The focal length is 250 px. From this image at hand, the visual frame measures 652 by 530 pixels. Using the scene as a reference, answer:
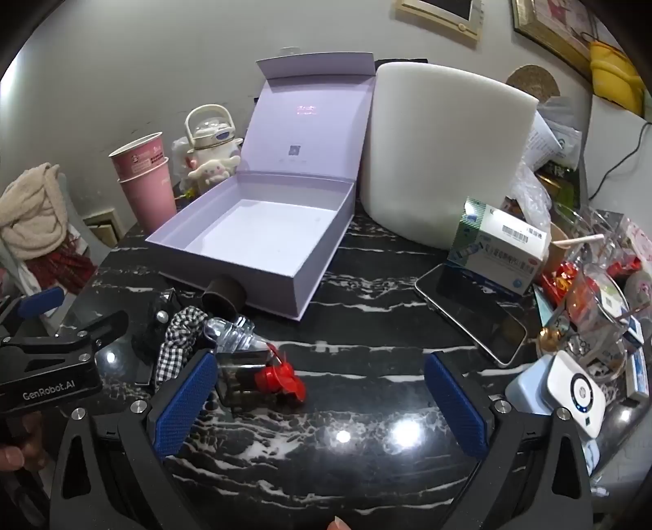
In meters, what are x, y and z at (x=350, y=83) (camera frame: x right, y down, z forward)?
(0.051, -0.347, 0.347)

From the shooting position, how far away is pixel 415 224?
1.081ft

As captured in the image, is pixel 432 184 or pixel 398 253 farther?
pixel 398 253

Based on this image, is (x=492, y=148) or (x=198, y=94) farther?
(x=198, y=94)

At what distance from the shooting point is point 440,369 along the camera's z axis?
0.091 metres

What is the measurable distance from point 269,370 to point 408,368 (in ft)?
0.404

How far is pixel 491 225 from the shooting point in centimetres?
24.0

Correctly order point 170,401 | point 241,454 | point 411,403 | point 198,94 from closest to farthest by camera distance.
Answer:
1. point 170,401
2. point 241,454
3. point 411,403
4. point 198,94

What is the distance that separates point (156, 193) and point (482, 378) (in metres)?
0.456

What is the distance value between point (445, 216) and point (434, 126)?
11.9 centimetres

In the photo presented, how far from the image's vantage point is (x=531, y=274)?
0.734 ft

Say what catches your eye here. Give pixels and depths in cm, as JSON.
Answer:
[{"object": "black white-veined marble worktop", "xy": [366, 285], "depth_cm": 28.5}, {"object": "red plastic clip", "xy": [285, 377], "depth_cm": 16.8}]

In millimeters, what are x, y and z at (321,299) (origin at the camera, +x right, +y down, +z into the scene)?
(0, 22, 271)

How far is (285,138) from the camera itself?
0.383 meters

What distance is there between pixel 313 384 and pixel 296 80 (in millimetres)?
505

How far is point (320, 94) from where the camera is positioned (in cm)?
36.2

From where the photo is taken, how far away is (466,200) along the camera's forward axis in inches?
10.58

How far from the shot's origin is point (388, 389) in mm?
195
